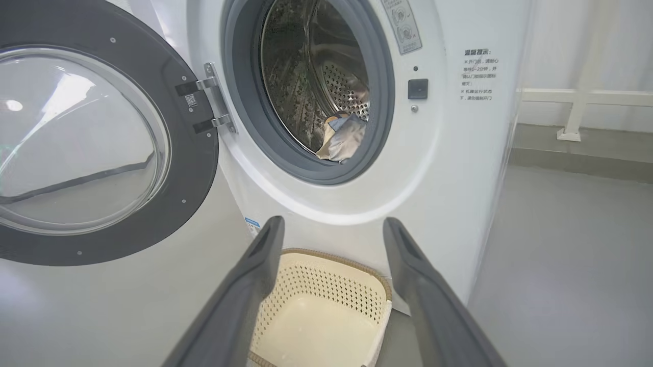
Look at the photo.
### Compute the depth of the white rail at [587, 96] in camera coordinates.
Somewhere near 845 mm.

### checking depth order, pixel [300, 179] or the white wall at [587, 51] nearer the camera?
I'd say pixel [300, 179].

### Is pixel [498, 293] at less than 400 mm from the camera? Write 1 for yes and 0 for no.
0

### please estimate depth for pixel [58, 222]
422 mm from the camera.

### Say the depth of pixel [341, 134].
Roughly 502 mm from the viewpoint.

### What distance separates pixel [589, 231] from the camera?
The depth is 654 mm.

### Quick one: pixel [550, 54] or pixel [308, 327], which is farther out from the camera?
Pixel [550, 54] is the more distant one.

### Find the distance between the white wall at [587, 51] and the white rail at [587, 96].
My estimate is 153 mm.

